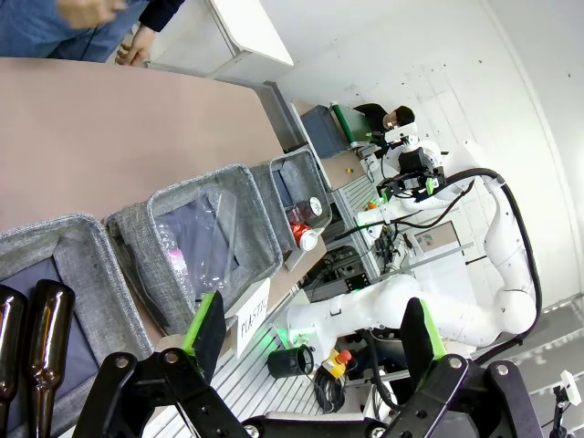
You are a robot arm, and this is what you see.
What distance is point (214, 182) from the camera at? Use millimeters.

649 millimeters.

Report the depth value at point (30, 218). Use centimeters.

34 centimeters.

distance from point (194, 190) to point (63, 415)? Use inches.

17 inches.

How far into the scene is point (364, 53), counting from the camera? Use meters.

3.15 meters.

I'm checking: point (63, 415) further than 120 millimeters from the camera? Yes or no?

Yes.

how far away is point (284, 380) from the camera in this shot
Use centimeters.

88 centimeters.

